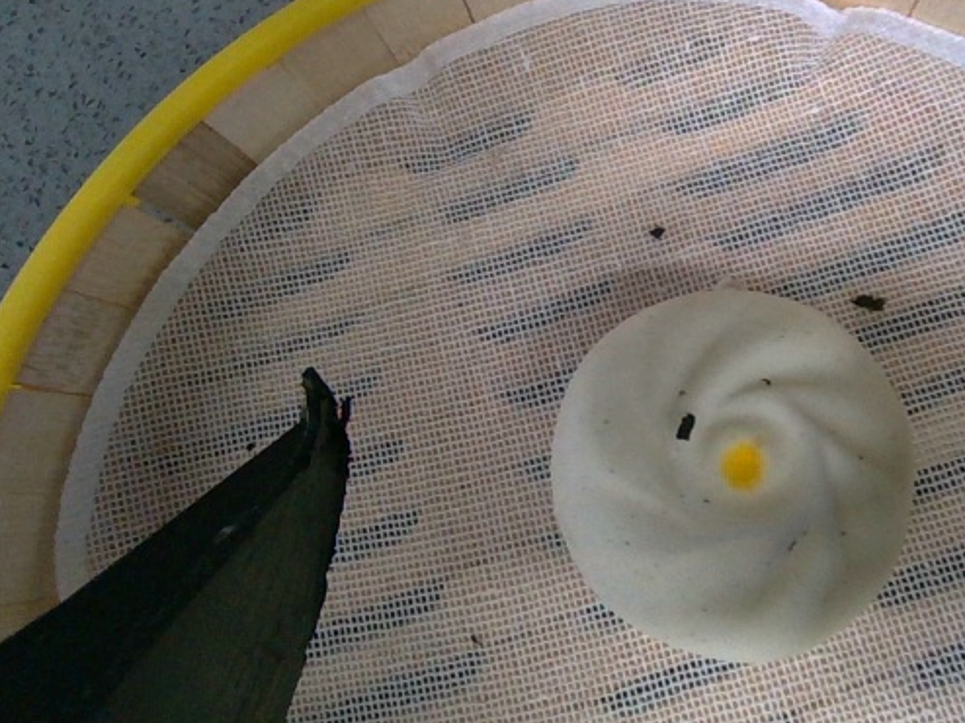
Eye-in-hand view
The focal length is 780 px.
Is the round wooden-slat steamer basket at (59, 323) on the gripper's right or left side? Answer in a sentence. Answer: Measured against the claw, the round wooden-slat steamer basket at (59, 323) lies left.
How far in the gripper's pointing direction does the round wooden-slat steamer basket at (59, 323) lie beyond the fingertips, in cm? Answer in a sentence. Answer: For the fingertips to be even with the round wooden-slat steamer basket at (59, 323), the arm must advance 3.0 centimeters.
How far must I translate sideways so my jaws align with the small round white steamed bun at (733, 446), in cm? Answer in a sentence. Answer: The side offset from the fingertips to the small round white steamed bun at (733, 446) works out to 1.1 centimeters to the right.
